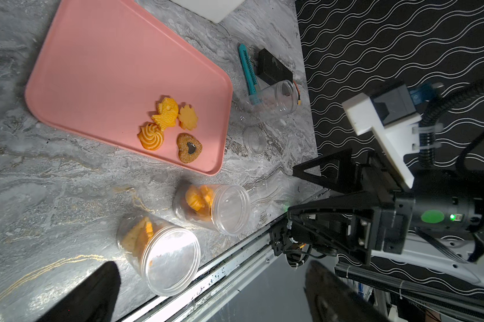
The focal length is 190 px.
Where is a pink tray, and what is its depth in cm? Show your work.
Location: (108, 66)
Opposite edges: (117, 146), (157, 19)
Size in pixels = √((157 − 117)² + (146 − 19)²) = 133 px
Physical size ≈ 21.7 cm
Distance = focal length × physical size ÷ size in pixels = 190 × 21.7 ÷ 133 = 31.0 cm
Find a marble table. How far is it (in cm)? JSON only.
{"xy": [15, 195], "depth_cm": 21.6}
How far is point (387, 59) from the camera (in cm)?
58.0
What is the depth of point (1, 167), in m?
0.210
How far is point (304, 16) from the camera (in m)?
0.733
